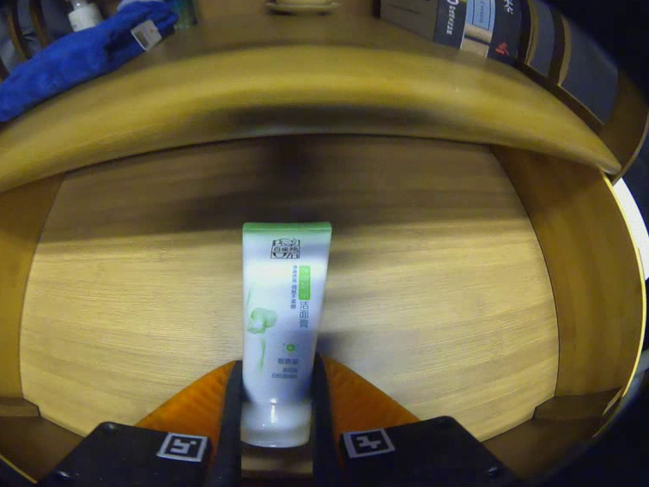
the counter at x=269, y=96 depth estimate: 112 mm
distance camera to the surface at x=74, y=301: 143 mm
the surface at x=227, y=187 compared to the surface at x=100, y=353, nearer: The surface at x=100, y=353
depth at the surface at x=217, y=96: 111 mm
the counter at x=269, y=96 ↔ the surface at x=305, y=71 distance: 32 mm
the surface at x=309, y=110 range from camera: 114 mm
